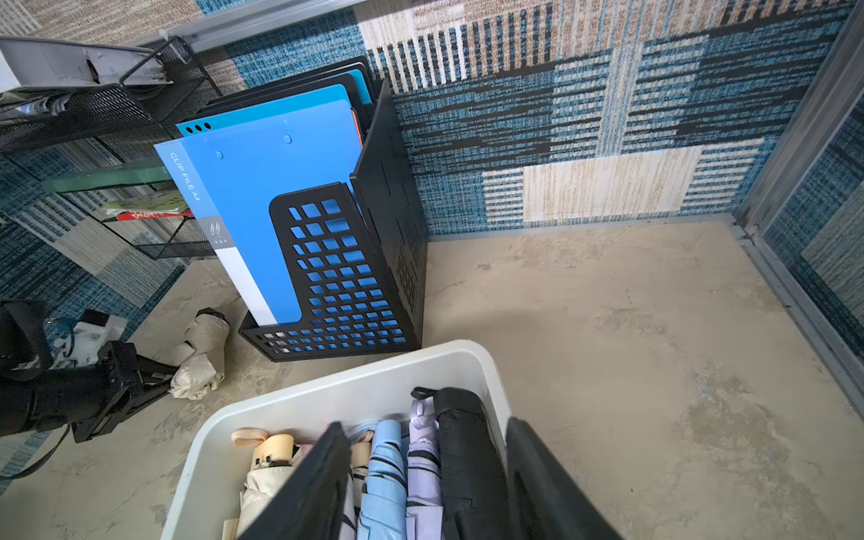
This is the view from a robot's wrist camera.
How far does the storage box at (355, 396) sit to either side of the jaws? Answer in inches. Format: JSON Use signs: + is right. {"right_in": -2.9}
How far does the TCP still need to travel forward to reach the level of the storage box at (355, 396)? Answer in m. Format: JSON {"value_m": 0.159}
